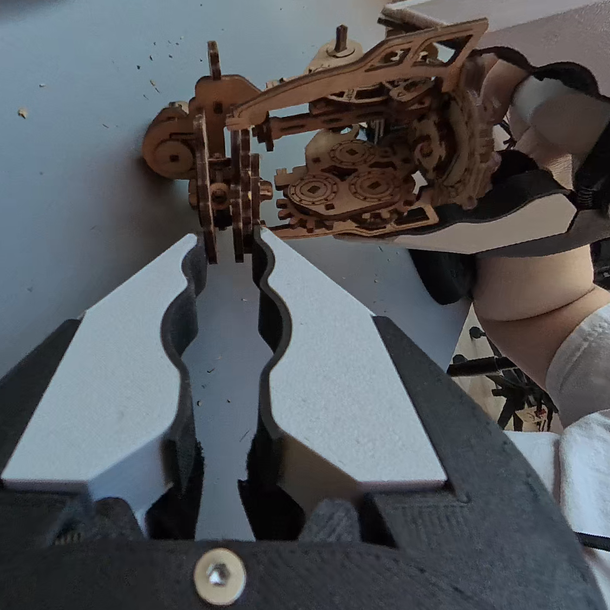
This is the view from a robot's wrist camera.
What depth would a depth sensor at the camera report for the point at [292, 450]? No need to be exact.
About 3 inches
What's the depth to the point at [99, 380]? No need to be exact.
About 3 inches
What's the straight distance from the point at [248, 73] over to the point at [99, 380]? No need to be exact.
About 8 inches
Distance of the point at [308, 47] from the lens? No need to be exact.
About 12 inches
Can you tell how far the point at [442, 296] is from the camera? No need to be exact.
About 15 inches
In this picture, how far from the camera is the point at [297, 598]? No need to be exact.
About 2 inches
